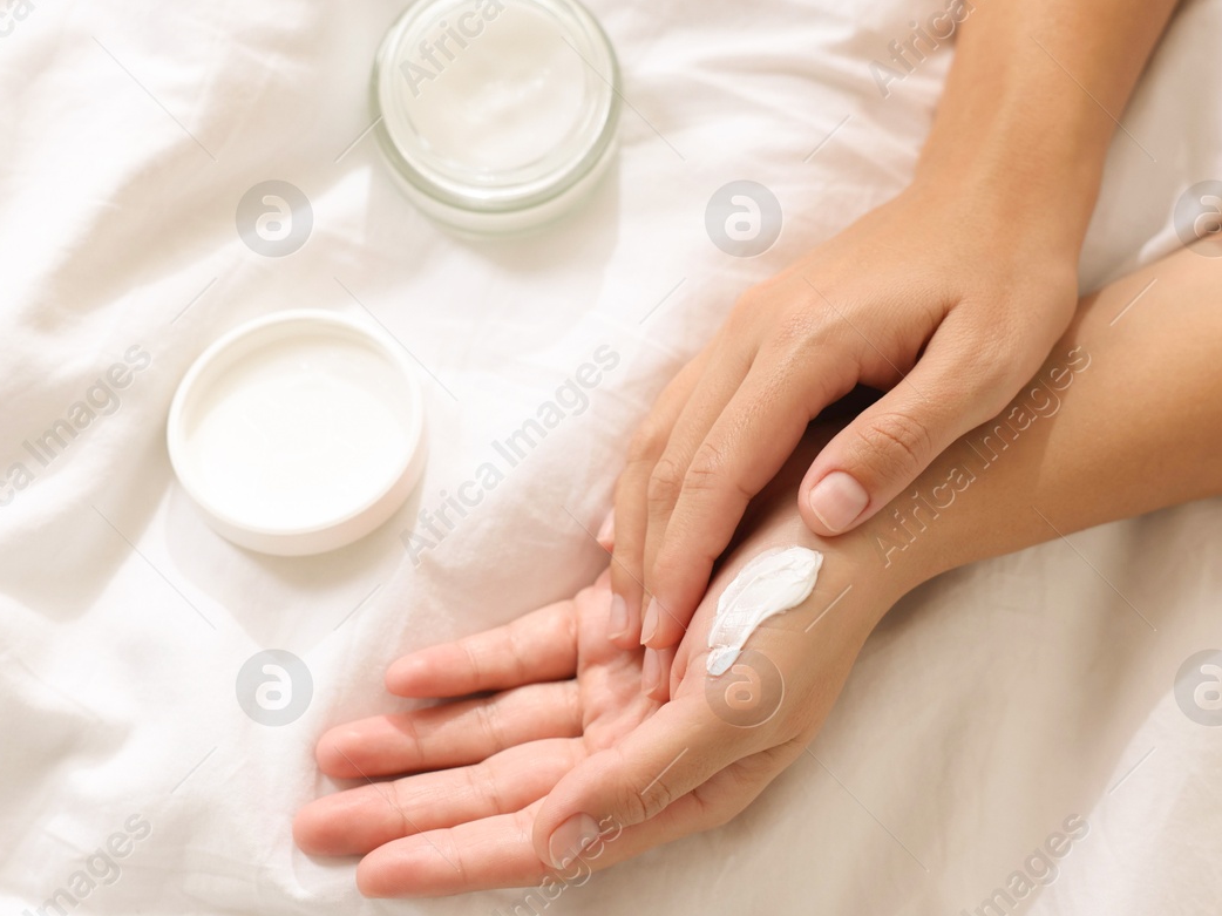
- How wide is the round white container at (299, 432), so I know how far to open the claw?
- 2.8 in
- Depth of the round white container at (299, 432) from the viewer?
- 15.4 in
